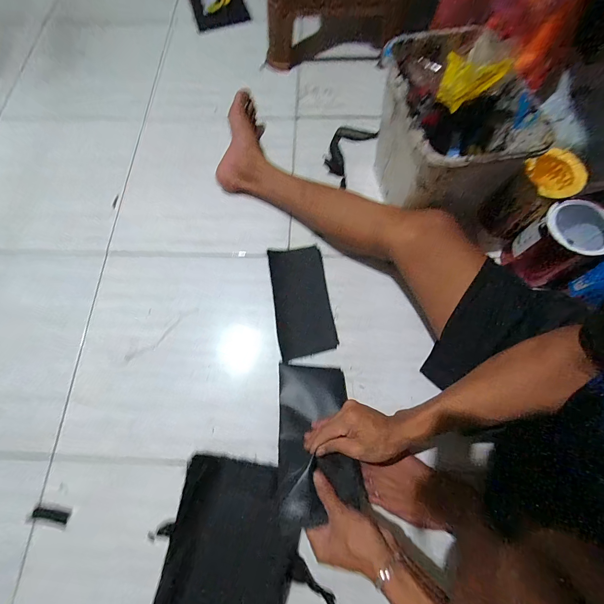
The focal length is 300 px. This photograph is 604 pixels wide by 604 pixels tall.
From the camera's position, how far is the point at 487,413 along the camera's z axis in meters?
0.366

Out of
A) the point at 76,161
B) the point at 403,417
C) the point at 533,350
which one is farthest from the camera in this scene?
the point at 76,161

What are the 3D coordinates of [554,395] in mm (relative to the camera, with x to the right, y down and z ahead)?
(285, 106, 338)

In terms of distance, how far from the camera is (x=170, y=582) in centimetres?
44.4

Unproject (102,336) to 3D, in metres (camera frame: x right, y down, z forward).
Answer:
(-0.384, 0.066, 0.575)

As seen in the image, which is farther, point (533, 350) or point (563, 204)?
point (563, 204)

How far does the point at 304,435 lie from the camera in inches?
18.23

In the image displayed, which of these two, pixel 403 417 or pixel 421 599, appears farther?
pixel 403 417

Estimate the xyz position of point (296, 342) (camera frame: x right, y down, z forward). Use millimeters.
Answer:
(-10, 78, 572)

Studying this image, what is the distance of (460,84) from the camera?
42.0cm

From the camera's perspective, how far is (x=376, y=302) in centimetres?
59.3

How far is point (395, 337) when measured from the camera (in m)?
0.569

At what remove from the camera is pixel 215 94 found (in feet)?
2.571

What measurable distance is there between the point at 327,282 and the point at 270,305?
0.128 metres

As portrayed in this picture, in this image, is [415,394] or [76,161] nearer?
[415,394]

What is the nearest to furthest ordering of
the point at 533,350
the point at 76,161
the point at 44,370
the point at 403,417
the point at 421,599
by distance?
the point at 421,599 → the point at 533,350 → the point at 403,417 → the point at 44,370 → the point at 76,161

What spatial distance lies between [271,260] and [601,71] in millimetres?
645

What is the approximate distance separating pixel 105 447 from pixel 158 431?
0.303ft

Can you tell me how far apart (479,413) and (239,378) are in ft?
1.275

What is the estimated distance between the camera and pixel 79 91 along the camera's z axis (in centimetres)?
76.0

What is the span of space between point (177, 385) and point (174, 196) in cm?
42.2

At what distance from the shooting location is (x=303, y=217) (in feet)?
2.057

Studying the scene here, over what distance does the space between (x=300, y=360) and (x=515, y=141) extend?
19.92 inches
